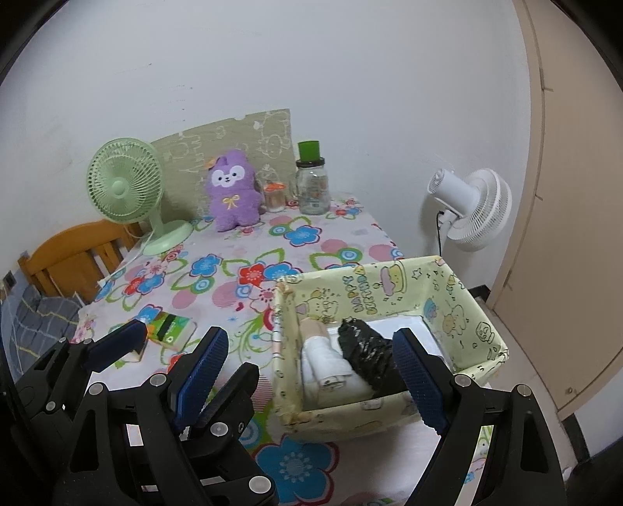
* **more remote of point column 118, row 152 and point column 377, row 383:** point column 118, row 152
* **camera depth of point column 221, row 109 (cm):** 53.9
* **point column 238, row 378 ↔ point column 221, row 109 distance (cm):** 69.9
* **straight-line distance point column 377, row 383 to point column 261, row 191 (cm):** 61.4
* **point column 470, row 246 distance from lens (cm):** 62.0
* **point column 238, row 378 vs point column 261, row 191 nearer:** point column 238, row 378
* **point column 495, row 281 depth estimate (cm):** 107.0
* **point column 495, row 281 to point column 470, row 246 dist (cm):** 74.0
